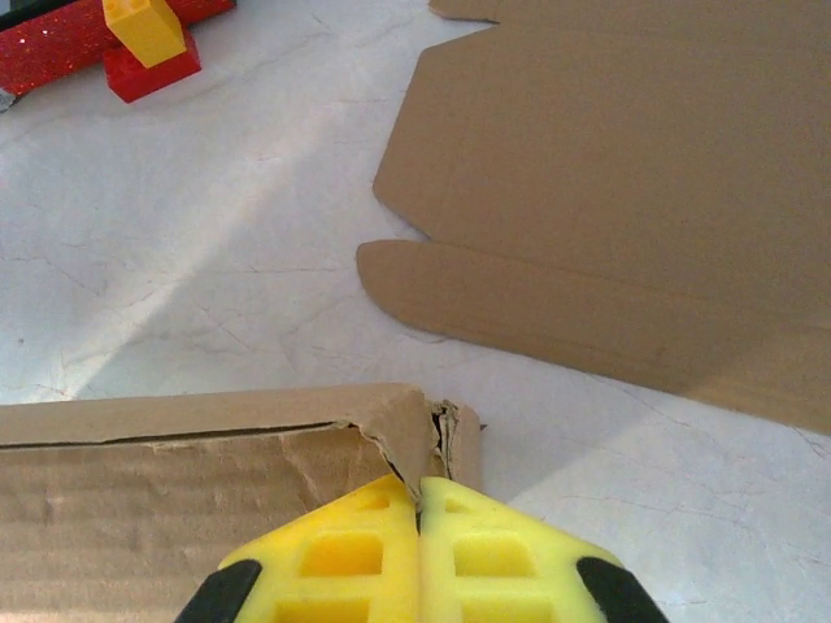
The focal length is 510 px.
(1) To put the small yellow brick located at [146, 26] at the image centre by turning the camera, should the camera turn left or right?
a: left
b: right
Solution: a: left
(2) Is it true that the small yellow brick located at [146, 26] is anywhere but the right half of the image?
a: yes
b: no
Solution: a: yes
